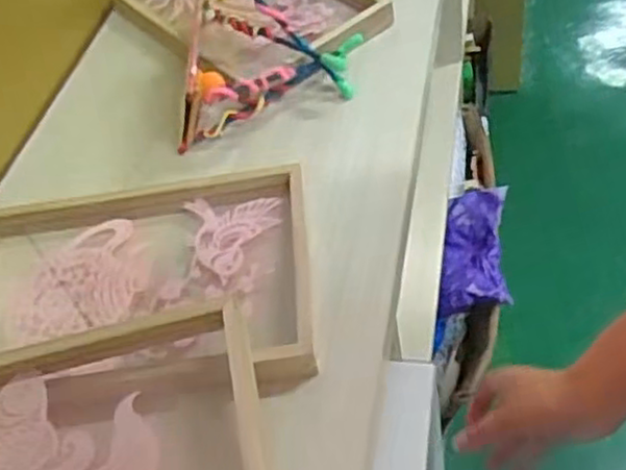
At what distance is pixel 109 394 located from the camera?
54.5 centimetres

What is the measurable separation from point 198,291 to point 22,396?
0.494 ft

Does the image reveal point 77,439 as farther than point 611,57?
No

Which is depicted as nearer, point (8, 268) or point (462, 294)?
point (8, 268)

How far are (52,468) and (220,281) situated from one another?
184 millimetres

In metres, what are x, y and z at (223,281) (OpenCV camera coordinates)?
(-0.072, 0.037, 0.603)

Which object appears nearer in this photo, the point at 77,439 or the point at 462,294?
the point at 77,439

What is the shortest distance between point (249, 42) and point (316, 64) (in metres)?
0.101

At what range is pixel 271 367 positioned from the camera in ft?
1.759

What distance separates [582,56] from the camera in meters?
1.870

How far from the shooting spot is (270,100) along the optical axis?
2.456 feet

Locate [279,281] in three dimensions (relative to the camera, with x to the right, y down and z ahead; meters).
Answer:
(-0.026, 0.037, 0.593)

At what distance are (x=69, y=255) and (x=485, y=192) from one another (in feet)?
2.298

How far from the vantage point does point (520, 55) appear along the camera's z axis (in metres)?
1.942

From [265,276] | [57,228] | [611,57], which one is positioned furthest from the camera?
[611,57]

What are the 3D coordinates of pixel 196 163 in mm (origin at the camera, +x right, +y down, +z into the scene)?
(-112, -70, 722)

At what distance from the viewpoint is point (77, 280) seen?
623 mm

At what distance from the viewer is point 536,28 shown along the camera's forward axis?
194.1 cm

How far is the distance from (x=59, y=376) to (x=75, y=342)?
3.4 centimetres

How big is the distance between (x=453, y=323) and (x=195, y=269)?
0.553 m

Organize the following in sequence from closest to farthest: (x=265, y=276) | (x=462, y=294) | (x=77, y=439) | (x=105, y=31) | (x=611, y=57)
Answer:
(x=77, y=439)
(x=265, y=276)
(x=105, y=31)
(x=462, y=294)
(x=611, y=57)

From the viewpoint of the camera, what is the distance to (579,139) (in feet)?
5.545

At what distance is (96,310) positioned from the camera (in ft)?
1.963
